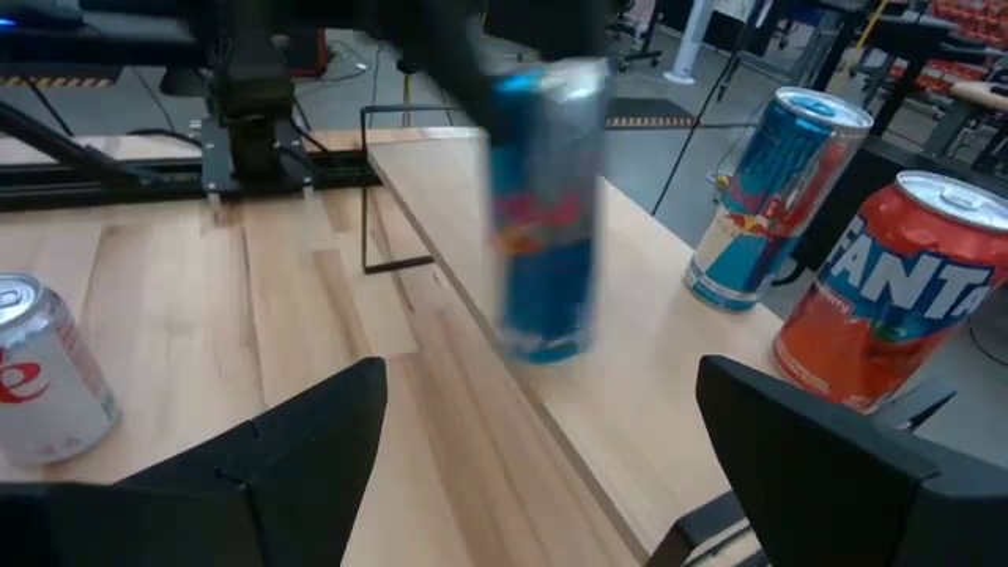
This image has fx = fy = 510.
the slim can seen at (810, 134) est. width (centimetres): 5.4
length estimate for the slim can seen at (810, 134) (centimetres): 14.1
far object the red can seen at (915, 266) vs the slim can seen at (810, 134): slim can
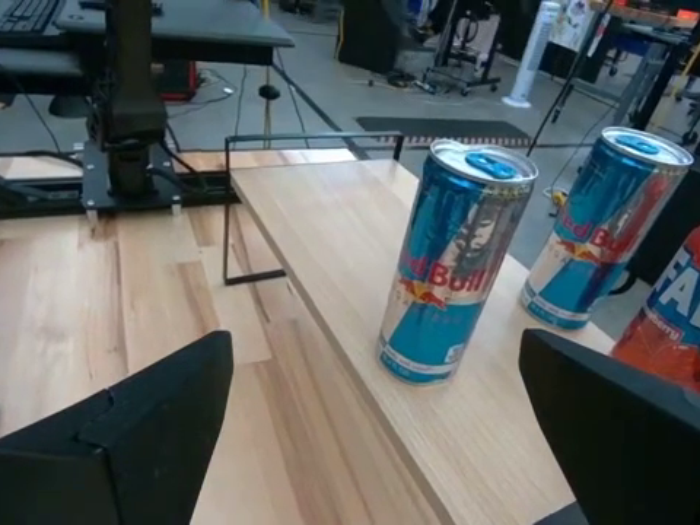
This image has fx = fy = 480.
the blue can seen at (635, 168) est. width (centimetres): 5.1
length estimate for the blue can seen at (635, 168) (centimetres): 13.9
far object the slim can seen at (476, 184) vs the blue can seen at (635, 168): blue can
